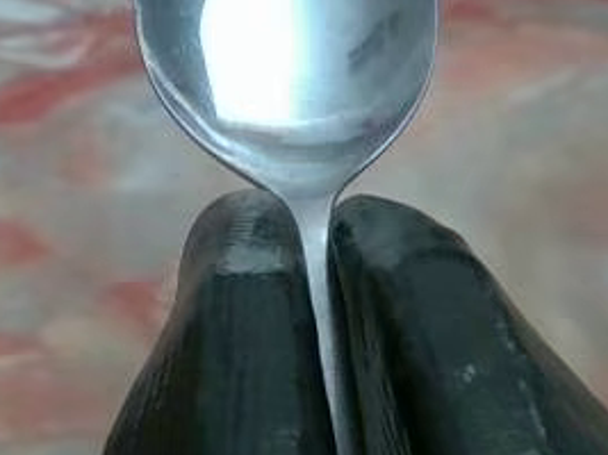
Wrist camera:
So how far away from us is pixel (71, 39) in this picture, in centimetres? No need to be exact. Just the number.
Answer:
32
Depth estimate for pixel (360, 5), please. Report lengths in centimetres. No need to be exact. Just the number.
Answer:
12
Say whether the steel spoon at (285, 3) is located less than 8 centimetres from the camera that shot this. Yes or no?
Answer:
No
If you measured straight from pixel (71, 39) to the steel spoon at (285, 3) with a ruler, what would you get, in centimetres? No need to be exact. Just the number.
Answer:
23
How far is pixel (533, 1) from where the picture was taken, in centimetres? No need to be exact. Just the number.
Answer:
35
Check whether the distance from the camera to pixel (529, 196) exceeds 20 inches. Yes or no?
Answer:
No
